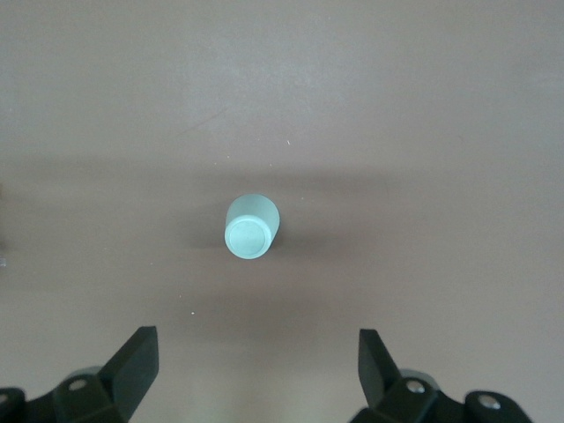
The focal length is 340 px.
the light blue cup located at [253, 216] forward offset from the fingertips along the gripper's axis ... 25.0 cm
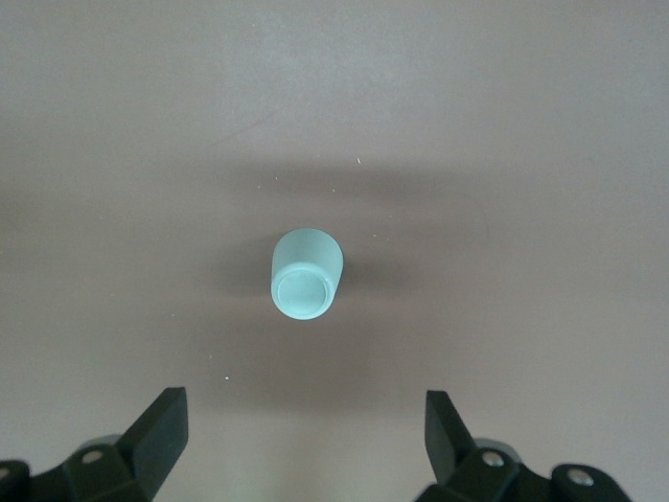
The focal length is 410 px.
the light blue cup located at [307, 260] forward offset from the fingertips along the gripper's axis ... 20.3 cm
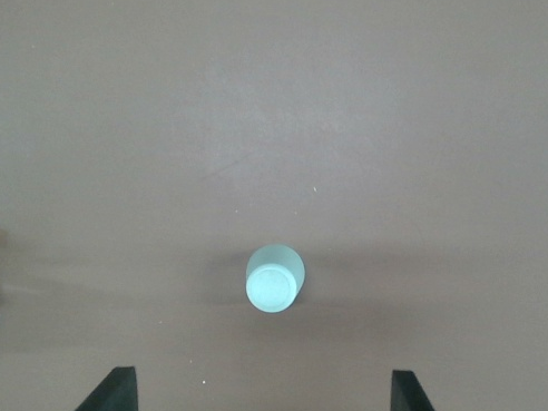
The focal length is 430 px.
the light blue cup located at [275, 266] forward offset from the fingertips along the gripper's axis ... 31.5 cm
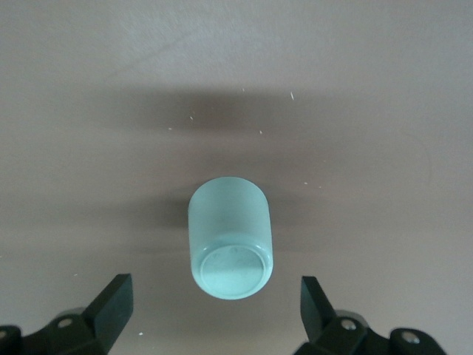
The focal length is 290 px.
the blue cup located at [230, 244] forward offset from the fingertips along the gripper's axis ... 2.3 cm
